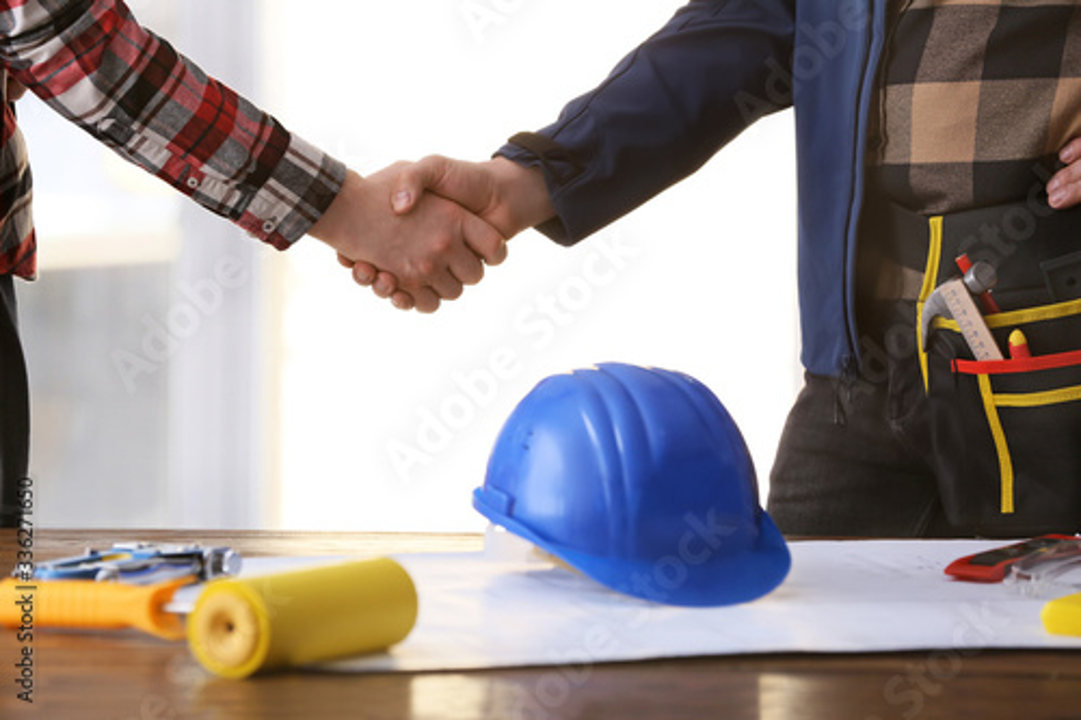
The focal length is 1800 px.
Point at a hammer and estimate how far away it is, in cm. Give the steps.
Location: (963, 310)
Edge pixels: (958, 277), (978, 360)
Span in pixels = sqrt((978 - 958)**2 + (360 - 277)**2) = 85 px
Physical span ~ 9.1 cm
Distance = focal length * physical span / span in pixels = 1800 * 9.1 / 85 = 192.7 cm
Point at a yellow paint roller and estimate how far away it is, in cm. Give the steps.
Location: (301, 617)
Edge pixels: (189, 636), (416, 595)
Span in pixels = sqrt((416 - 189)**2 + (636 - 595)**2) = 231 px
Physical span ~ 15.7 cm
Distance = focal length * physical span / span in pixels = 1800 * 15.7 / 231 = 122.3 cm
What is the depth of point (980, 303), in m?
1.959
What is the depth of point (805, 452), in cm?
210.4
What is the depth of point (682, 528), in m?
1.544
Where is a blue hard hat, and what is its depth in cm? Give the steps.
Location: (636, 487)
Edge pixels: (506, 422), (790, 565)
Span in pixels = sqrt((790 - 506)**2 + (565 - 422)**2) = 318 px
Physical span ~ 27.3 cm
Distance = focal length * physical span / span in pixels = 1800 * 27.3 / 318 = 154.5 cm
